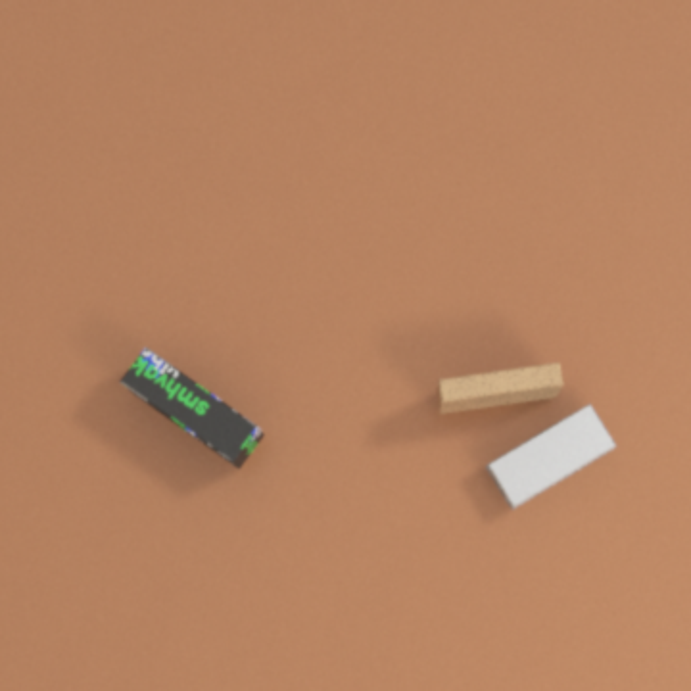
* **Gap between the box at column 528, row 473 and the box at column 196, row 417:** 9.7 centimetres
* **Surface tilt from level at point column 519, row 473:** 0 degrees
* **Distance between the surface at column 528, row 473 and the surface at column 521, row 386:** 3.9 centimetres
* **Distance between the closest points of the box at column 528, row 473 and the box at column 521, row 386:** 1.1 centimetres
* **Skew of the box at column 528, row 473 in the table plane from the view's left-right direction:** 30 degrees
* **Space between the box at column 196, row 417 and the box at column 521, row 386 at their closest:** 7.7 centimetres
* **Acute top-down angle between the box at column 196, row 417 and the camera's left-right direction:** 36 degrees
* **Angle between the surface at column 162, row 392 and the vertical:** 90 degrees
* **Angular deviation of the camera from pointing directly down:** 12 degrees
